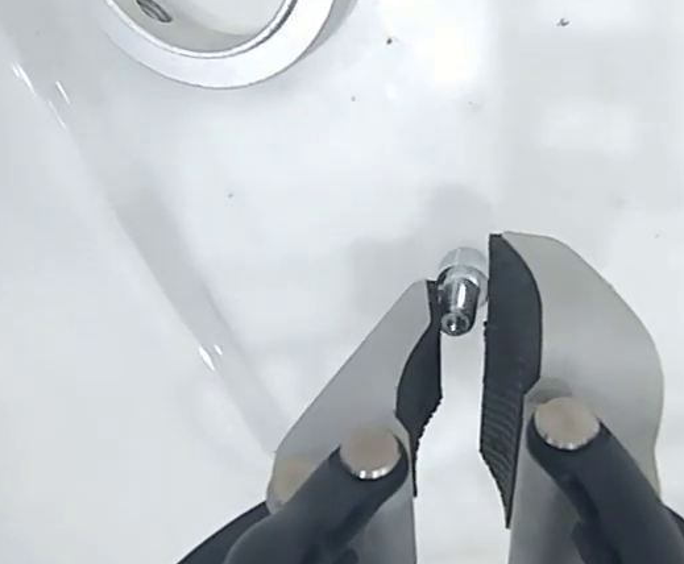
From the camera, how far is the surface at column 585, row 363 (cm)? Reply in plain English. About 9.4 centimeters from the camera.
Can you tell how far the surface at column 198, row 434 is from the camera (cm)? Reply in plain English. About 20.4 centimeters from the camera.
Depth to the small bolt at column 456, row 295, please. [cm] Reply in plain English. That's 12.3 centimeters.
